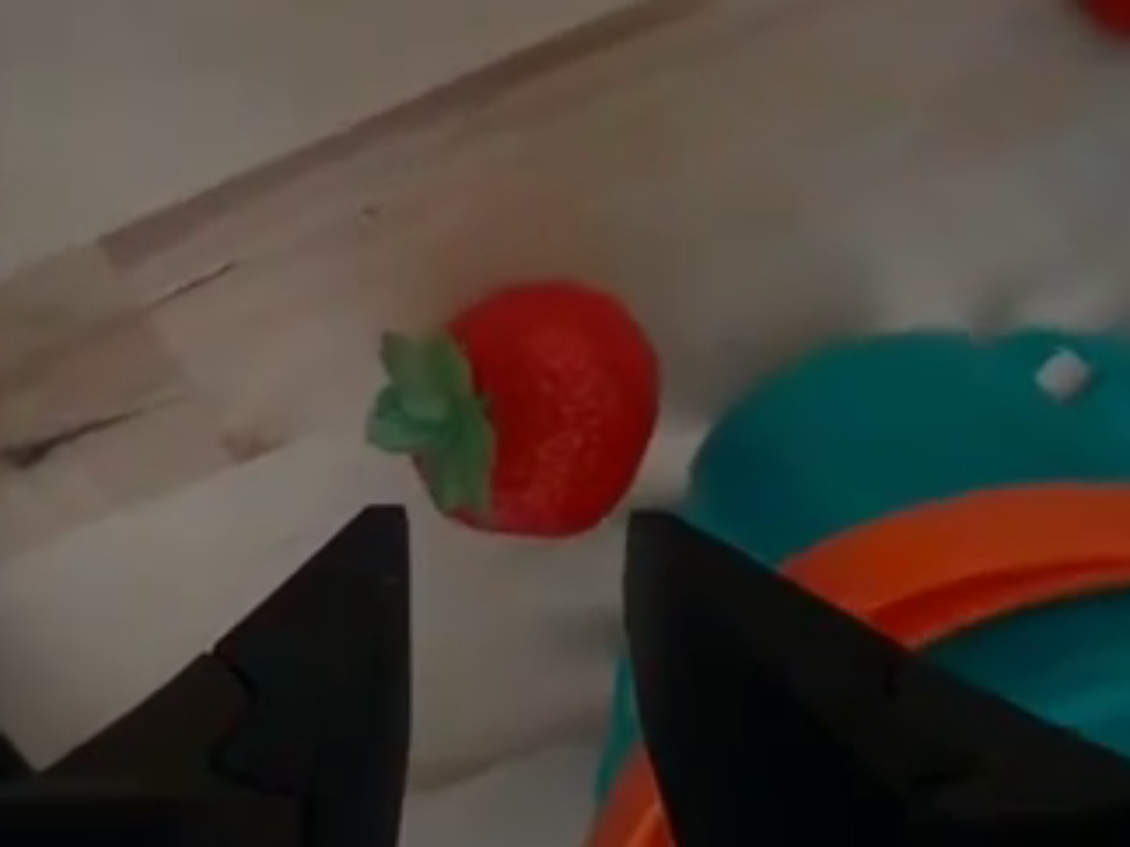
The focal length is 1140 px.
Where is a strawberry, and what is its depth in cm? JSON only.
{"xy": [519, 407], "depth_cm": 15.9}
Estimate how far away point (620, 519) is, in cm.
21.0
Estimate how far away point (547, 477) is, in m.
0.160
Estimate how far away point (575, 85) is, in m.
0.169
